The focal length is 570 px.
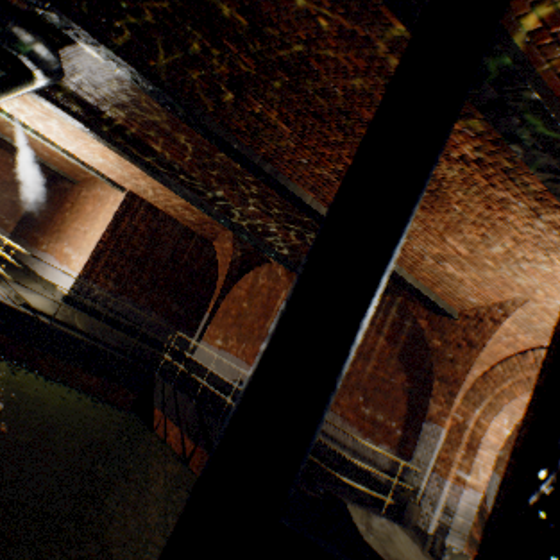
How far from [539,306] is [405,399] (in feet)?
14.0

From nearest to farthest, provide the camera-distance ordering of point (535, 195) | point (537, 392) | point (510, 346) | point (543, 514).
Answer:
point (543, 514), point (537, 392), point (535, 195), point (510, 346)

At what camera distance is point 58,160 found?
20.4m

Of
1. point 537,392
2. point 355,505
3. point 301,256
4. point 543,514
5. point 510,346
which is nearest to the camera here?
point 543,514

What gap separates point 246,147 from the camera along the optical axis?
28.2 feet

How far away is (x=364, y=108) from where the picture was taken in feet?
21.4

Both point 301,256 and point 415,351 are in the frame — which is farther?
point 301,256

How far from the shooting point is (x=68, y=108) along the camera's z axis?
11.5 metres

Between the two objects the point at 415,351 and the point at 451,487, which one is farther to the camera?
the point at 415,351

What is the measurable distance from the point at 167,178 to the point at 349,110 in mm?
7439

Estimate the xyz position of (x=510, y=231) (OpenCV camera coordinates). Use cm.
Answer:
(309, -72, 804)

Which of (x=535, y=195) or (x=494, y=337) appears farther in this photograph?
(x=494, y=337)

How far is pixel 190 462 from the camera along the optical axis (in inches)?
572

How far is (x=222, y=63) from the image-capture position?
682 centimetres

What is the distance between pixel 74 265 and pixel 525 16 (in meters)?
16.5

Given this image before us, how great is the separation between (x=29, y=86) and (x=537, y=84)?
28.7 feet

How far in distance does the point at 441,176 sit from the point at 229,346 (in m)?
12.8

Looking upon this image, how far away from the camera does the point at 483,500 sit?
17.2m

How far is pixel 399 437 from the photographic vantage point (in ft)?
44.9

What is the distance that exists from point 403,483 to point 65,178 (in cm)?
1626

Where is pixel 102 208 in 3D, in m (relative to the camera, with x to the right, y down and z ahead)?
(-5.95, -2.44, 18.59)

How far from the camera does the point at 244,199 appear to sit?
1314cm

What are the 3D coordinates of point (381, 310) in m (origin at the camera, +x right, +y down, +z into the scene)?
(2.57, 0.64, 15.45)
